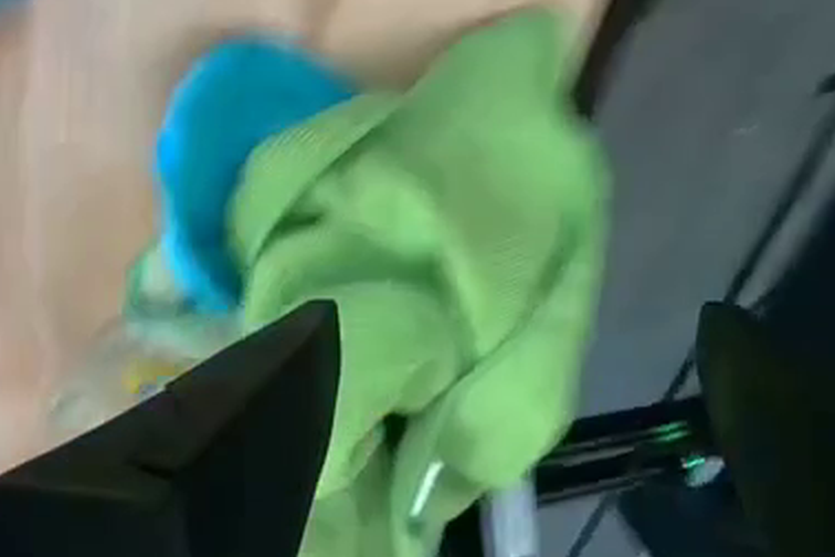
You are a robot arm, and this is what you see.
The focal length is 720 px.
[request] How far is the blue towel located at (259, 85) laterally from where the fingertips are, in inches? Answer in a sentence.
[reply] The left/right gap between the gripper fingers and the blue towel located at (259, 85) measures 3.3 inches to the left.
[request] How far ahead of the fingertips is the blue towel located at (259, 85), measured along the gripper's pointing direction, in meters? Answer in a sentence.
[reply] The axial distance from the jaws to the blue towel located at (259, 85) is 0.160 meters.
